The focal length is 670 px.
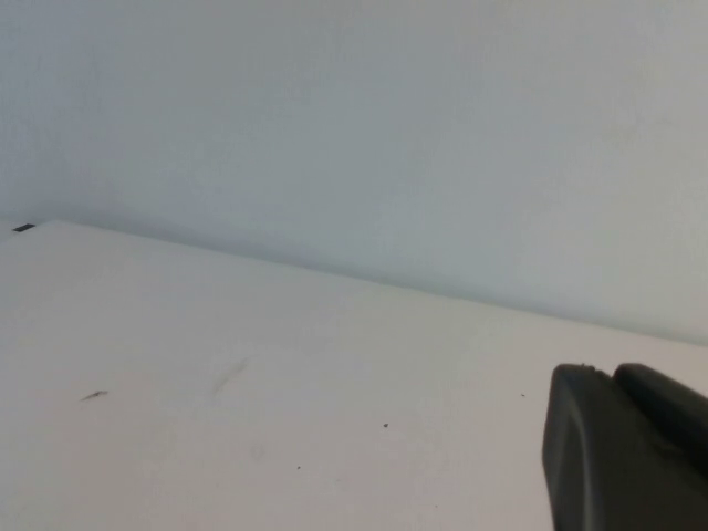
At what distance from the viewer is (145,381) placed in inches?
21.33

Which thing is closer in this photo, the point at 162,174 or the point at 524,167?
the point at 524,167

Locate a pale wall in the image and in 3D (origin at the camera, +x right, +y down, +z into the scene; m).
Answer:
(388, 133), at (0.042, -0.150, 0.711)

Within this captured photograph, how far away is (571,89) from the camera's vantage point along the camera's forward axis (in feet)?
2.116

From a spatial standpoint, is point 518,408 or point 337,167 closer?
point 518,408

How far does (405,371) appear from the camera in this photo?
1.998 ft

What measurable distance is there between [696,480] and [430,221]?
0.676 m

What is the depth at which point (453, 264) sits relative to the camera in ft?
2.514

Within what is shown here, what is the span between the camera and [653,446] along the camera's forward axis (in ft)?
0.277

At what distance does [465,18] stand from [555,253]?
264 millimetres

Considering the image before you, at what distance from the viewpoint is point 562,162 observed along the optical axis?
0.679 meters

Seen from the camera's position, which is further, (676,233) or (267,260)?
(267,260)

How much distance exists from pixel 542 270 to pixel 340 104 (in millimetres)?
286

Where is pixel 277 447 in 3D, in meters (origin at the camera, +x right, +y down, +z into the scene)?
(-0.052, 0.123, 0.475)

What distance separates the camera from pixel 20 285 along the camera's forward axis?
69.7cm

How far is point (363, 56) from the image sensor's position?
2.233 ft

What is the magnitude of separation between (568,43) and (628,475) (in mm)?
623

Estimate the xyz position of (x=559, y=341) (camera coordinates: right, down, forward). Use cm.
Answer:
(22.2, 7.1, 71.2)
